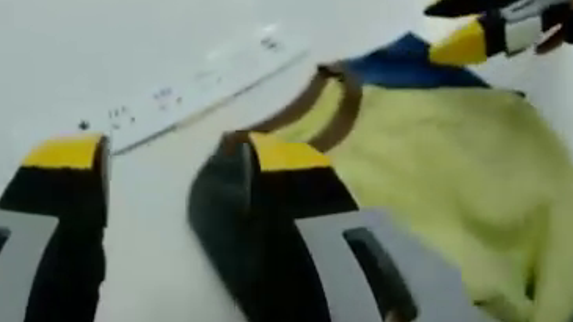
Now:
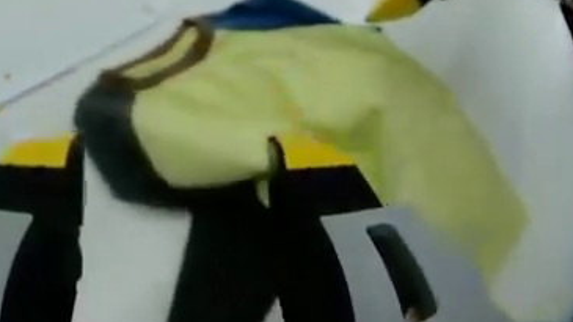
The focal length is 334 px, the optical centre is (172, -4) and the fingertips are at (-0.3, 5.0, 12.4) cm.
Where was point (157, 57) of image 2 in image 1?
[297, 118]
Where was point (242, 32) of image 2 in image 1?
[393, 90]
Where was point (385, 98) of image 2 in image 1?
[537, 185]
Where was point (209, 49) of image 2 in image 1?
[358, 112]
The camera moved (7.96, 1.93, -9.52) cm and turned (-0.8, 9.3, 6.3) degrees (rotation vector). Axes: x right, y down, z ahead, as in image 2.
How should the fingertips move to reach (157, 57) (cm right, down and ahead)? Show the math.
In image 1: (297, 118)
Lens distortion: too large to triangulate
Depth by eye ≈ 33.5 cm
Right of the camera = (x - centre x) * depth / focal length = (157 - 172) * 33.5 / 334 = -1.5 cm
Down from the camera = (y - centre y) * depth / focal length = (57 - (-4)) * 33.5 / 334 = 6.1 cm
Offset = (right, down, depth) - fingertips = (-1.5, 6.1, 33.5) - (-0.3, 5.0, 12.4) = (-1.2, 1.1, 21.1) cm
Between the fingers? no
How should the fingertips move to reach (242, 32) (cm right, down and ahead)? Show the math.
In image 1: (393, 90)
Lens distortion: too large to triangulate
Depth by eye ≈ 35.4 cm
Right of the camera = (x - centre x) * depth / focal length = (242 - 172) * 35.4 / 334 = 7.4 cm
Down from the camera = (y - centre y) * depth / focal length = (32 - (-4)) * 35.4 / 334 = 3.8 cm
Offset = (right, down, depth) - fingertips = (7.4, 3.8, 35.4) - (-0.3, 5.0, 12.4) = (7.7, -1.2, 23.0) cm
Between the fingers? no
